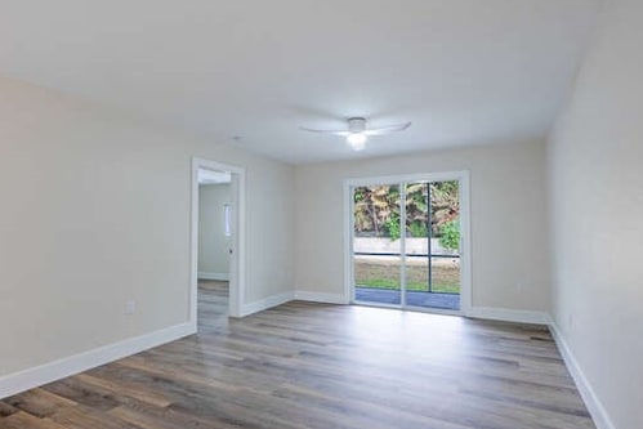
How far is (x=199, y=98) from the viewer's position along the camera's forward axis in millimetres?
3248

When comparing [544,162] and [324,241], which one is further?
[324,241]

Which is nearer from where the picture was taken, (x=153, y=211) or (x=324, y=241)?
(x=153, y=211)

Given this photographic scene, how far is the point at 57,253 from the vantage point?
3084 mm

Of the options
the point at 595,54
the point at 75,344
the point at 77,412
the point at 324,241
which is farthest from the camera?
the point at 324,241

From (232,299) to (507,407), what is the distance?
12.3ft

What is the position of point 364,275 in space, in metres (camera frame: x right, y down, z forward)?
(0.72, 1.02, 6.02)

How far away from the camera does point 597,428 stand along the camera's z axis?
2151 millimetres

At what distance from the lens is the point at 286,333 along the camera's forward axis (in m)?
4.30

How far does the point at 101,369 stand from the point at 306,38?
10.8 ft

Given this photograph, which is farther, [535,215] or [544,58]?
[535,215]

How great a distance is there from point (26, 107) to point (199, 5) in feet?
6.51

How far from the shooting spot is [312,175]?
6.27 meters

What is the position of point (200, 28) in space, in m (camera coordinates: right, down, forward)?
(-0.71, -1.09, 2.14)

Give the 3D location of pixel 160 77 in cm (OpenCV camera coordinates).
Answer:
(-125, -106, 283)

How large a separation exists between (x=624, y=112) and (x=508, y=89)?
145cm

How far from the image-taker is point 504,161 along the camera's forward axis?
192 inches

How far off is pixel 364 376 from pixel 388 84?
7.98 feet

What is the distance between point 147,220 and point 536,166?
481cm

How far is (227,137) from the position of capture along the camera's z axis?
4.54 metres

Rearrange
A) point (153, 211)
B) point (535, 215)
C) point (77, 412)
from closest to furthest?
point (77, 412)
point (153, 211)
point (535, 215)

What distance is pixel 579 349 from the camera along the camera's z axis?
2762 millimetres

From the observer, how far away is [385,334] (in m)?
4.21
